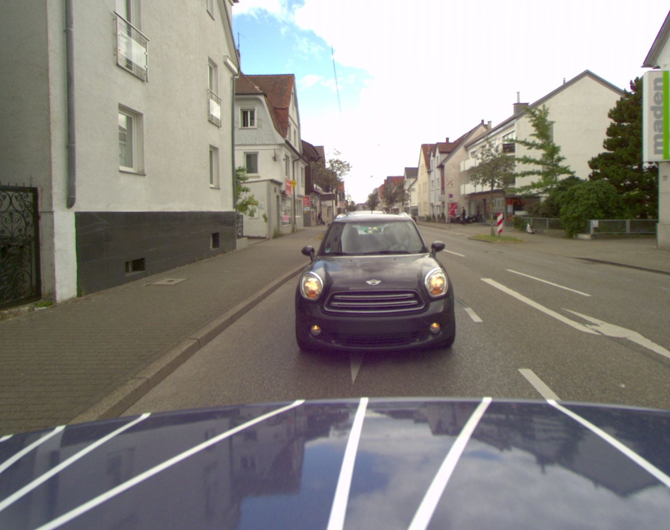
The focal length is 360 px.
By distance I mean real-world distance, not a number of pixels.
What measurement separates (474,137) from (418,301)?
44.2m

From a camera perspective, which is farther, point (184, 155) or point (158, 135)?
point (184, 155)

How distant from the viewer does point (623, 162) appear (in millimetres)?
16374

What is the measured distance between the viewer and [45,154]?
5.93m

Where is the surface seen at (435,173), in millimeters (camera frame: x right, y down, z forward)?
(14243, -12779, 48594)

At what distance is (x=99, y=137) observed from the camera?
704cm

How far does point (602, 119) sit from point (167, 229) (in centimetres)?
3323

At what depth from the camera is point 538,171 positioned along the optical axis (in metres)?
24.2

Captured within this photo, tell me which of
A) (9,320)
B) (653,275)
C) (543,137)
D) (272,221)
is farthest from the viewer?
(543,137)

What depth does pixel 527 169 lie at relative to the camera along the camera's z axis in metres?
28.2

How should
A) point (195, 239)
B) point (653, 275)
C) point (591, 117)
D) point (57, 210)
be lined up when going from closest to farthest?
point (57, 210), point (653, 275), point (195, 239), point (591, 117)

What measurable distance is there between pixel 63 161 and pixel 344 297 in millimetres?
5495

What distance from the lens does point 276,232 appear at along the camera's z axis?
2219 cm

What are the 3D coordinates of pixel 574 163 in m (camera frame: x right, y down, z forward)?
(19.94, -8.32, 27.69)

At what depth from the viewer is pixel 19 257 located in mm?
6029

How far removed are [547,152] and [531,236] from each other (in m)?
6.79

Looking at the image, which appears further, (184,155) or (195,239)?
(195,239)

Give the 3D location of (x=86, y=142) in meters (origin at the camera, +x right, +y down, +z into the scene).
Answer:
(-4.44, -2.24, 6.74)

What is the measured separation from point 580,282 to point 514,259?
423 centimetres

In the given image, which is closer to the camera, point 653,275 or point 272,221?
point 653,275

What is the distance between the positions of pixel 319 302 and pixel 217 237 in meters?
10.2

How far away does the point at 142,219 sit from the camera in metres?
8.48

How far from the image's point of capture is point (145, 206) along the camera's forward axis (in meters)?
8.64
